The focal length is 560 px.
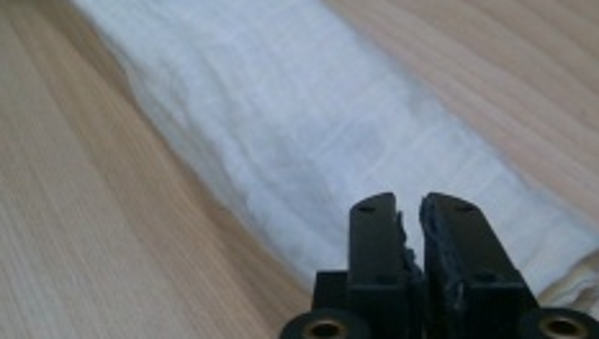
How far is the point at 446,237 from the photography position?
0.277 ft

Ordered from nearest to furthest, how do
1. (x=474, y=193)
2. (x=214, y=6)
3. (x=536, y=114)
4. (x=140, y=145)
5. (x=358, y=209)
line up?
(x=358, y=209) → (x=474, y=193) → (x=536, y=114) → (x=140, y=145) → (x=214, y=6)

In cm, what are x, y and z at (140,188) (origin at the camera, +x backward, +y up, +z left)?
(-19.4, -0.7, 5.2)

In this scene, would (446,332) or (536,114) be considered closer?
(446,332)

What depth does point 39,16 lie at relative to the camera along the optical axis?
10.38 inches

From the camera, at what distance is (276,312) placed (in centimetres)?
15.8

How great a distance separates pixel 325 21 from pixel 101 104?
0.09 meters

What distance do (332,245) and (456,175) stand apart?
42 millimetres

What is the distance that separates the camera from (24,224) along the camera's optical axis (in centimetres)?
19.4

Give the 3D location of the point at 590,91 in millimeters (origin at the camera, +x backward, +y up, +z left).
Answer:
(-182, 27, -99)

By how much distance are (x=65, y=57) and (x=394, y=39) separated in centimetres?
13.5

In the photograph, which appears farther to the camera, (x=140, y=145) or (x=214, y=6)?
(x=214, y=6)

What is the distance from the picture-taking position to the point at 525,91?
0.19 m

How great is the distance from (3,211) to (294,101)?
0.343 ft

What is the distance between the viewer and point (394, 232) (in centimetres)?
8.8

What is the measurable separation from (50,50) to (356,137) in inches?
5.75

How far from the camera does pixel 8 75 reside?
24.2 cm

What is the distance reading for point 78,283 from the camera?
176 millimetres

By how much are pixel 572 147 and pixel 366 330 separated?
133mm

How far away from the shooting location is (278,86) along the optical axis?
196mm

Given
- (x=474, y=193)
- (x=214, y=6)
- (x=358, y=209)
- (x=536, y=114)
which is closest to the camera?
(x=358, y=209)

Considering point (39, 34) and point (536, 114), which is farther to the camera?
point (39, 34)

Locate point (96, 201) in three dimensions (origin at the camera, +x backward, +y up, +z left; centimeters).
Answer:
(-19.4, -1.1, 6.7)
